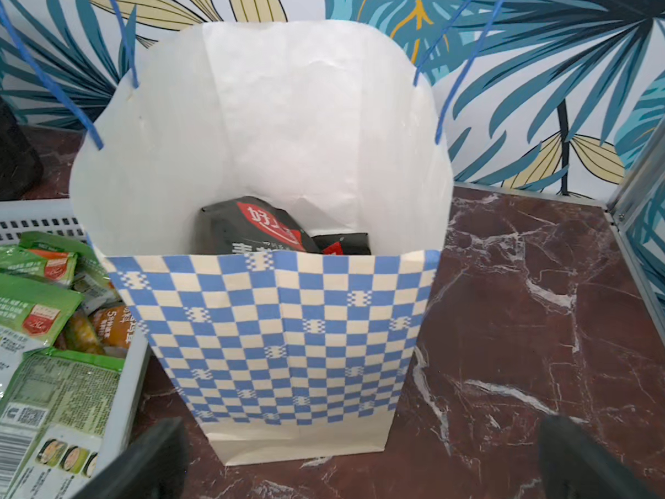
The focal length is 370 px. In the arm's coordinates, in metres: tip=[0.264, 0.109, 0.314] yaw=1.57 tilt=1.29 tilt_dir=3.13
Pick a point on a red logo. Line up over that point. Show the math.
Red logo: pixel (257, 215)
Spot straight below the gripper: below the image
Gap right in the image ~ -0.113 m
Gap up in the image ~ 0.285 m
Image right, in the arm's axes = (cos(yaw), sin(yaw)) = (cos(1.57), sin(1.57)) = (0.001, 1.000)
Image up, in the arm's axes = (-sin(yaw), cos(yaw)) = (-1.000, 0.001)
Move = gap right * image right + gap up * image up = -0.113 * (0.001, 1.000) + 0.285 * (-1.000, 0.001) = (-0.285, -0.113) m
Goal = tip + move = (0.264, 0.109) + (-0.285, -0.113) = (-0.021, -0.004) m
Distance to move = sqrt((-0.285)**2 + (-0.113)**2) = 0.307 m
Lined up already (within 0.02 m)? 0.307 >= 0.02, so no
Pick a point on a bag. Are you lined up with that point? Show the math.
Bag: pixel (287, 113)
Spot straight below the gripper: below the image
Gap right in the image ~ -0.079 m
Gap up in the image ~ 0.339 m
Image right, in the arm's axes = (cos(yaw), sin(yaw)) = (cos(1.57), sin(1.57)) = (0.001, 1.000)
Image up, in the arm's axes = (-sin(yaw), cos(yaw)) = (-1.000, 0.001)
Move = gap right * image right + gap up * image up = -0.079 * (0.001, 1.000) + 0.339 * (-1.000, 0.001) = (-0.339, -0.079) m
Goal = tip + move = (0.264, 0.109) + (-0.339, -0.079) = (-0.075, 0.030) m
Distance to move = sqrt((-0.339)**2 + (-0.079)**2) = 0.348 m
Lined up (within 0.02 m)? 0.348 >= 0.02, so no
